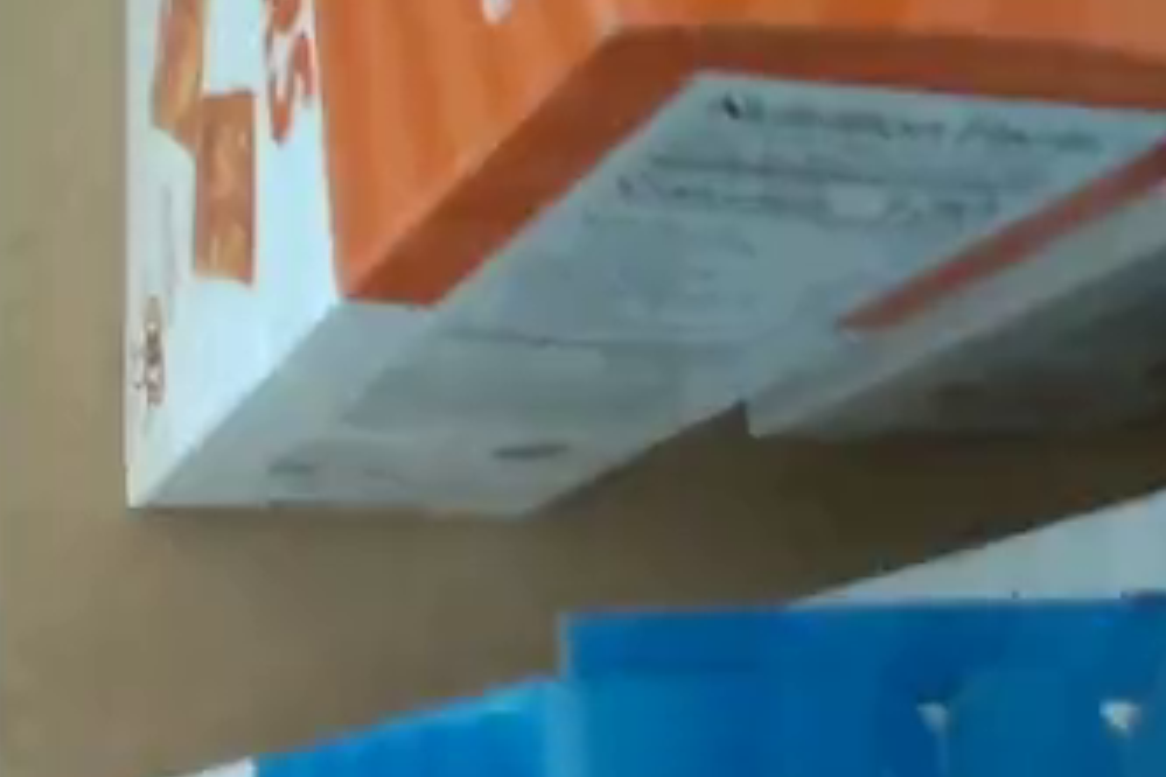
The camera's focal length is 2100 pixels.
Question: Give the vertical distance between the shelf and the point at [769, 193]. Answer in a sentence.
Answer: Measured up from the shelf, the point at [769, 193] is at 17.4 cm.

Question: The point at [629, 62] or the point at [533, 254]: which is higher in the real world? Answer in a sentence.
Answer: Of the point at [629, 62] and the point at [533, 254], the point at [629, 62] is higher.

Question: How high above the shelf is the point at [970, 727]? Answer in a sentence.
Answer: The point at [970, 727] is 21.4 cm above the shelf.

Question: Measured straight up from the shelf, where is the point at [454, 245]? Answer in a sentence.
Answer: Measured up from the shelf, the point at [454, 245] is at 15.1 cm.

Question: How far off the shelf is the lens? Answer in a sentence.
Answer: The camera is 35.3 cm above the shelf.

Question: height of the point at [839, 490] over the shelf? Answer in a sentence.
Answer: Measured up from the shelf, the point at [839, 490] is at 0.0 cm.

